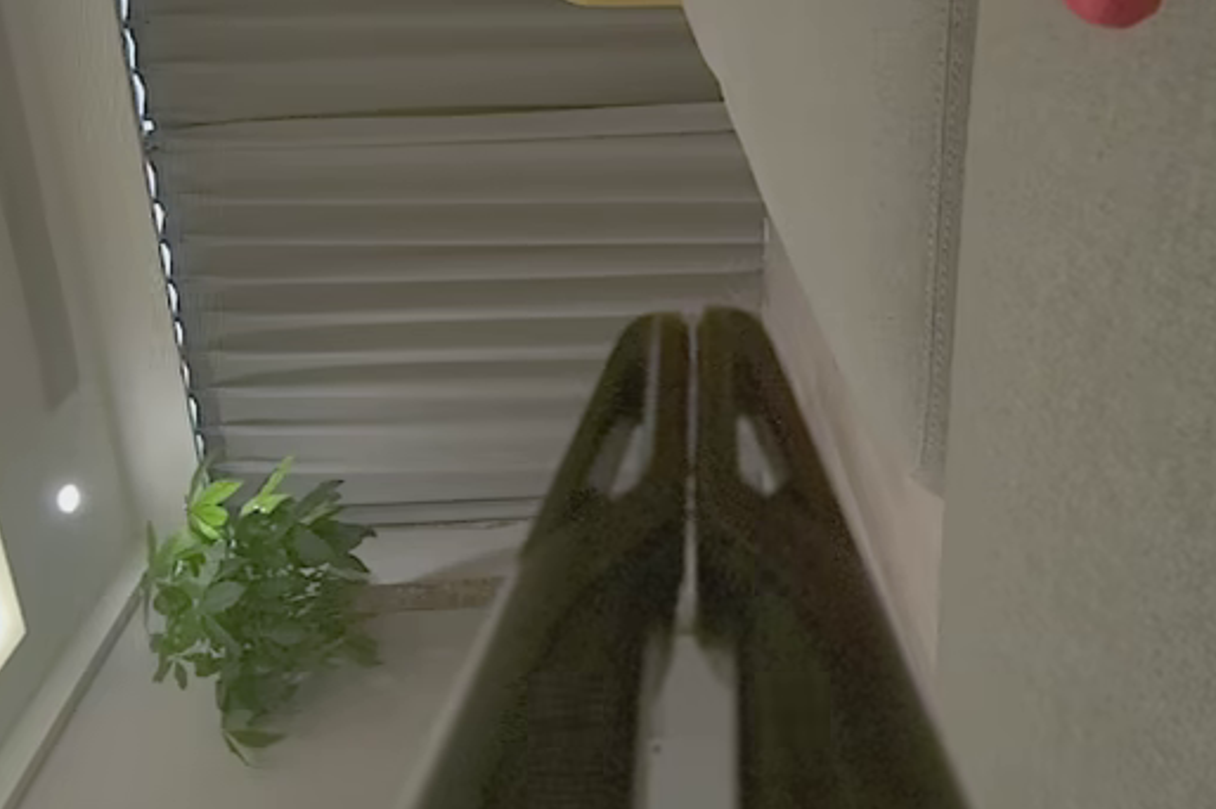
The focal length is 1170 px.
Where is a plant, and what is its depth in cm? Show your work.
Position in the image: (254, 578)
Opposite edges: (156, 675), (349, 522)
Size in pixels = √((349 − 156)² + (675 − 522)²) = 246 px
Real size ≈ 71.9 cm
Distance = focal length × real size / size in pixels = 1170 × 71.9 / 246 = 342.0 cm
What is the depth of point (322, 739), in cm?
336.1
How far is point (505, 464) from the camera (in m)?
4.273
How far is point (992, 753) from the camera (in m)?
0.350
